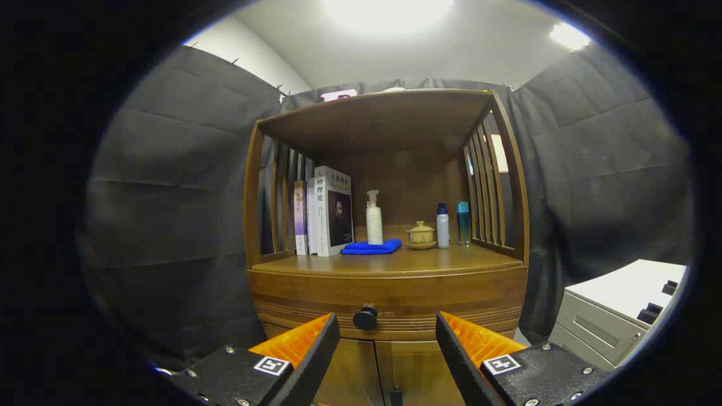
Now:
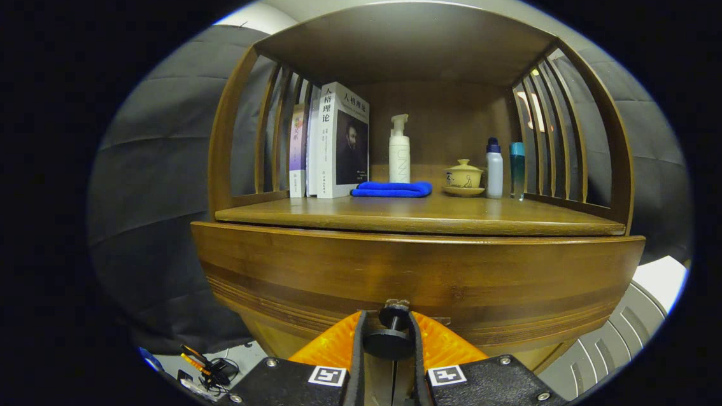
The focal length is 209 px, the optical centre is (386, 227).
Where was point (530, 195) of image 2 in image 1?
[475, 241]
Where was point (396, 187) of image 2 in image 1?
[372, 247]
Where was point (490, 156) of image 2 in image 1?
[439, 217]
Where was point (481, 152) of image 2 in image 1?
[434, 212]
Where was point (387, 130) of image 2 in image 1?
[364, 201]
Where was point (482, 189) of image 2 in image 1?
[435, 242]
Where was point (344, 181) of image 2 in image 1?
[336, 243]
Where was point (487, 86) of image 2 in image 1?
[442, 149]
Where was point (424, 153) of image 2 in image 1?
[393, 214]
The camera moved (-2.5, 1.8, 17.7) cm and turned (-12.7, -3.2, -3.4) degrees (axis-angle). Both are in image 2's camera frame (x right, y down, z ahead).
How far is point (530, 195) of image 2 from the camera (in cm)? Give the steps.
In image 1: (475, 241)
Lens distortion: too large to triangulate
Estimated depth: about 38.9 cm
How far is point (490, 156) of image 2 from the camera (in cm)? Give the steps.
In image 1: (439, 217)
Lens distortion: too large to triangulate
Estimated depth: about 35.0 cm
